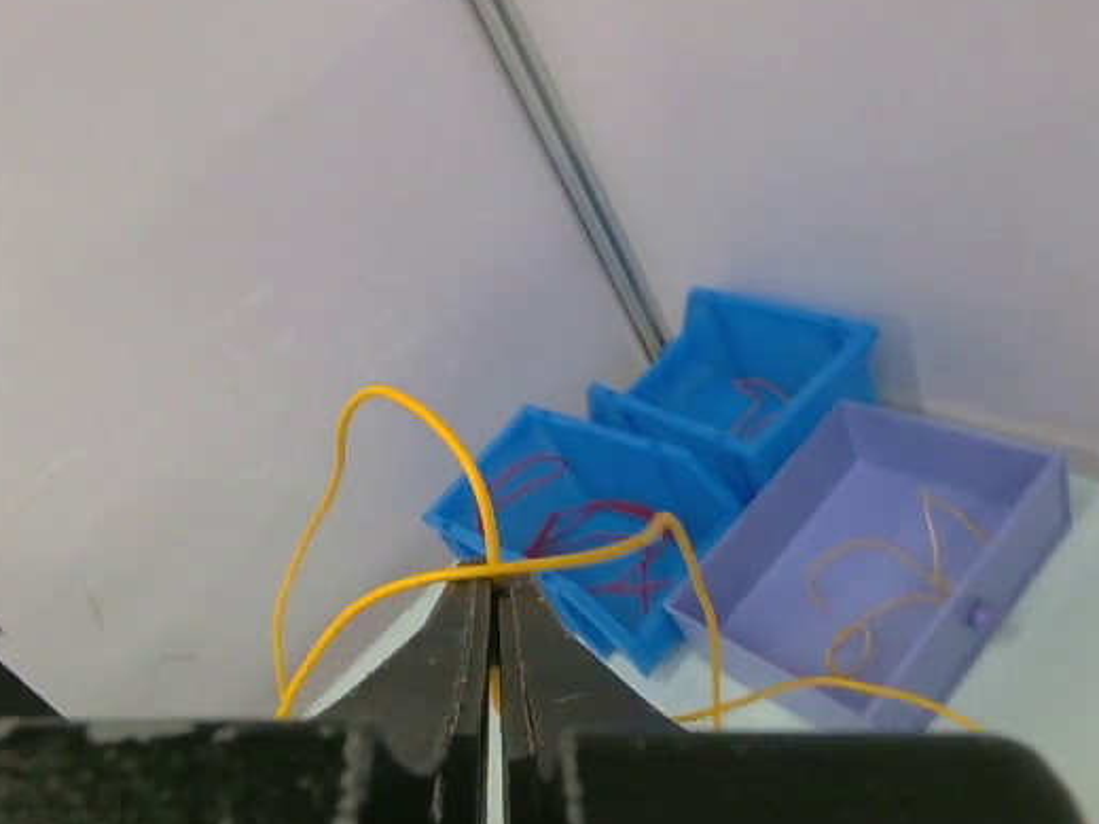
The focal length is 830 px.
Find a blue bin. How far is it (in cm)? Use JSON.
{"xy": [754, 371], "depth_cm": 79.8}
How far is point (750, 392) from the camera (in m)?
0.81
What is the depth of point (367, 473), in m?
0.82
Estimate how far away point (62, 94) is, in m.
0.59
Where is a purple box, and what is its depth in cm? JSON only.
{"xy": [854, 484], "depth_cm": 67.6}
